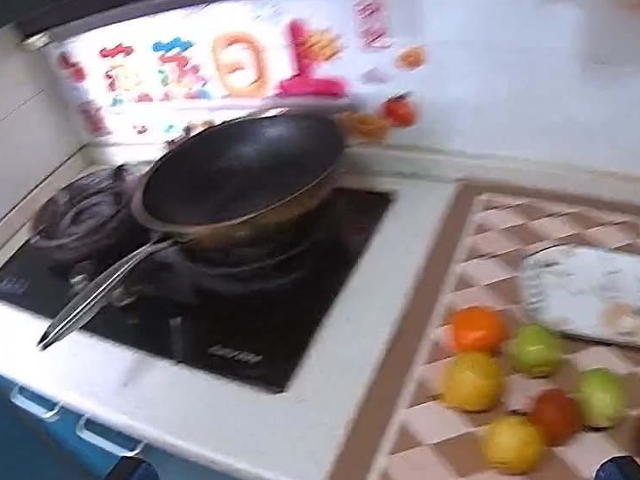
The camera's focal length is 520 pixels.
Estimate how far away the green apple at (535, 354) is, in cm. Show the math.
True size ≈ 5.6 cm
Endpoints: (535, 324), (535, 377)
Size in the image = 377 − 324 = 53 px
Distance from the camera = focal length × true size ÷ size in the image = 520 × 5.6 ÷ 53 = 54.9 cm
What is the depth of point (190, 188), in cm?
73.3
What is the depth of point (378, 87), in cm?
76.7
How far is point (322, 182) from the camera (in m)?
0.605
